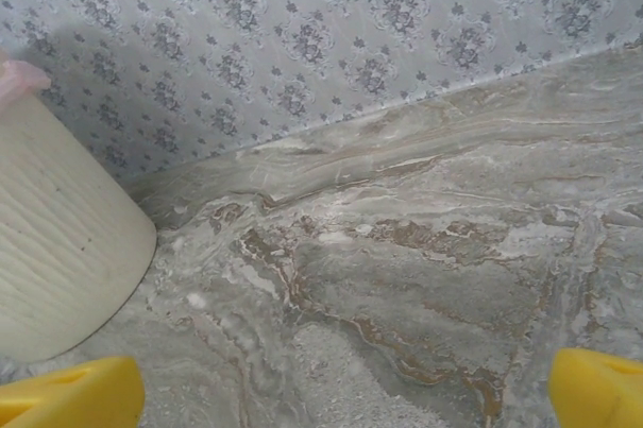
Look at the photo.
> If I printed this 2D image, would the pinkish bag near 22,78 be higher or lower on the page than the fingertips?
higher
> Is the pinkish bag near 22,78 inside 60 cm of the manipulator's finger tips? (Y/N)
Y
